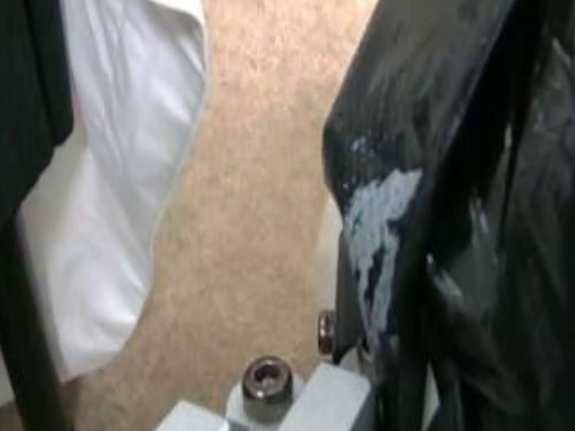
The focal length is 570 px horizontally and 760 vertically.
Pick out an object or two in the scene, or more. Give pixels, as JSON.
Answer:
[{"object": "black bag", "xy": [507, 144]}]

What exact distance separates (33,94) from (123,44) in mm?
42

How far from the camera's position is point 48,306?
343 millimetres

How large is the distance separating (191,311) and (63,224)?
6.12 inches

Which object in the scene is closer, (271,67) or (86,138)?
(86,138)

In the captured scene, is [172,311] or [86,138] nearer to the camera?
[86,138]

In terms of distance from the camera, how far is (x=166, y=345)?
44.6 cm

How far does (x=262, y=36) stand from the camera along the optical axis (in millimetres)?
664

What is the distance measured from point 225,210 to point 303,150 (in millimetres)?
100

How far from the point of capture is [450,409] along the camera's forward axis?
8.7 cm

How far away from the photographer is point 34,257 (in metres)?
0.320

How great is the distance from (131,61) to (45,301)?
0.506ft

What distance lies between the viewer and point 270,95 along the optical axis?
0.610m

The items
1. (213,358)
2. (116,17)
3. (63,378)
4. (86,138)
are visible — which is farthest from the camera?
(213,358)

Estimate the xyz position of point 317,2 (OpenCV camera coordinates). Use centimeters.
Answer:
(4.0, -20.1, 71.4)

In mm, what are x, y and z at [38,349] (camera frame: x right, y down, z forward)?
(-137, 57, 339)

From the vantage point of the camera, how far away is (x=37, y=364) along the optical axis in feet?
1.132

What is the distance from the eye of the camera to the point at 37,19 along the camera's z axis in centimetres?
23.6
